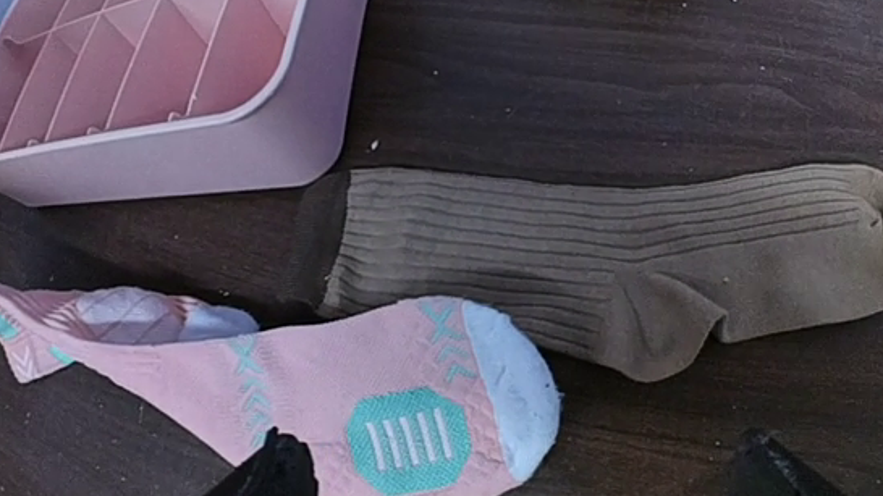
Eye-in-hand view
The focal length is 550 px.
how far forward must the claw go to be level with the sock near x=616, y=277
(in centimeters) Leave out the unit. 13
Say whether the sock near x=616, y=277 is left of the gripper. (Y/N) N
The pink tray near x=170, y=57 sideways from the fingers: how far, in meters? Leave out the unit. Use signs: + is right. -0.20
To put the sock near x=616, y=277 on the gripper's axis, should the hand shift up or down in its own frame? down
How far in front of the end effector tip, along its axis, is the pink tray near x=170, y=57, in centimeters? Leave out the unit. 22
